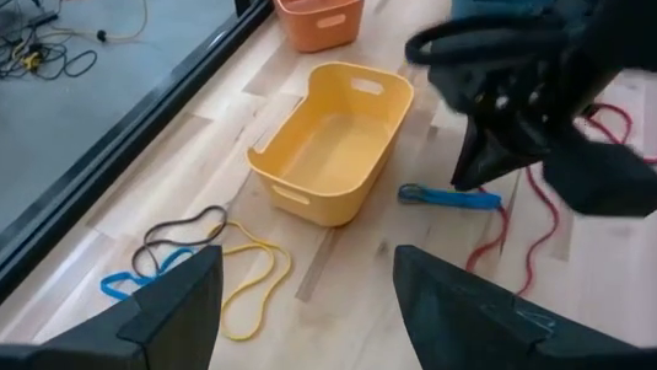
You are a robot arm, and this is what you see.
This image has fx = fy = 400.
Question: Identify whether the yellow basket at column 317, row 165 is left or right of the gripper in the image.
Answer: Right.

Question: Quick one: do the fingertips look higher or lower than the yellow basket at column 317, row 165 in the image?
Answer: Lower.

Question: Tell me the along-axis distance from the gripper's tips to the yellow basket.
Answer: 10.8 inches.

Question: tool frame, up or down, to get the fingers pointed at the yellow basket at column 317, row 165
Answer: Down.

